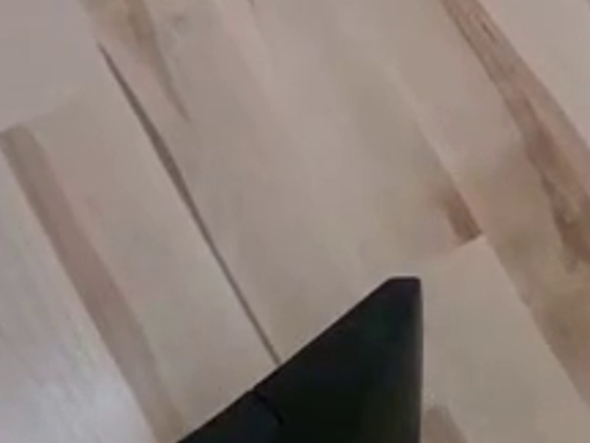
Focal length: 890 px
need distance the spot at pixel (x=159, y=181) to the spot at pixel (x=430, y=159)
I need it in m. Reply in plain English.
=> As the crow flies, the spot at pixel (x=159, y=181) to the spot at pixel (x=430, y=159) is 0.095 m.
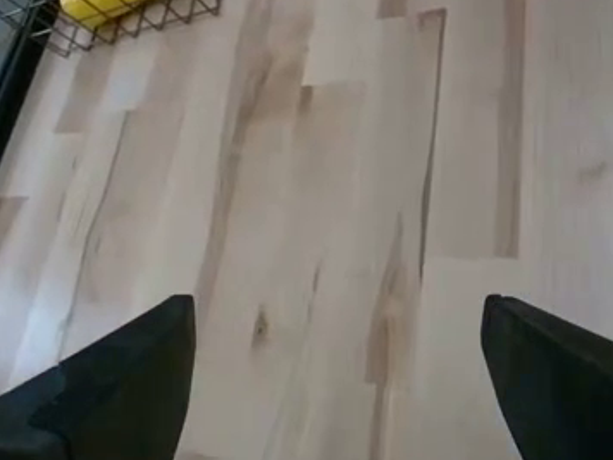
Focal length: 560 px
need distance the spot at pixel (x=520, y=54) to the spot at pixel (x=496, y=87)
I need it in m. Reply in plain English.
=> As the crow flies, the spot at pixel (x=520, y=54) to the spot at pixel (x=496, y=87) is 0.023 m.
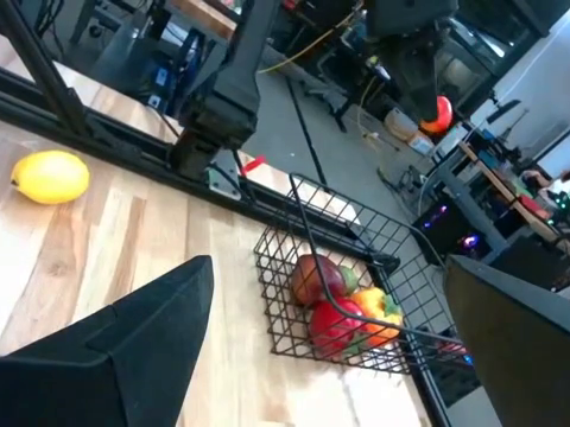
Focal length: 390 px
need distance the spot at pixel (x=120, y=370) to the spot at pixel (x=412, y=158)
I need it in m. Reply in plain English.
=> As the crow flies, the spot at pixel (x=120, y=370) to the spot at pixel (x=412, y=158) is 5.397 m.
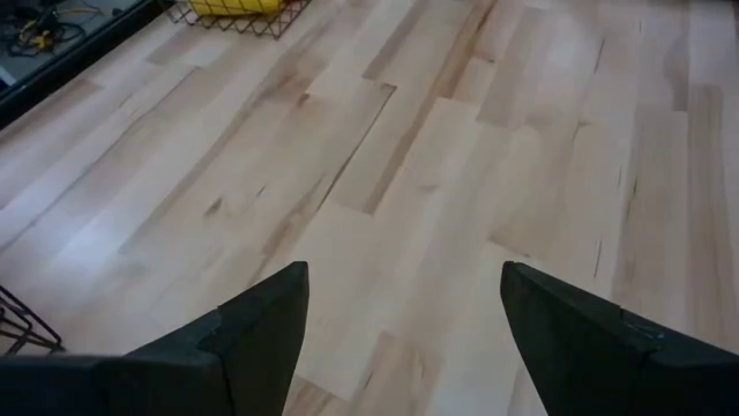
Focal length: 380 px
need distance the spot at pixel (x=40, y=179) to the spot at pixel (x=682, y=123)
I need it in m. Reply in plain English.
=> As the crow flies, the spot at pixel (x=40, y=179) to the spot at pixel (x=682, y=123) is 0.592 m.
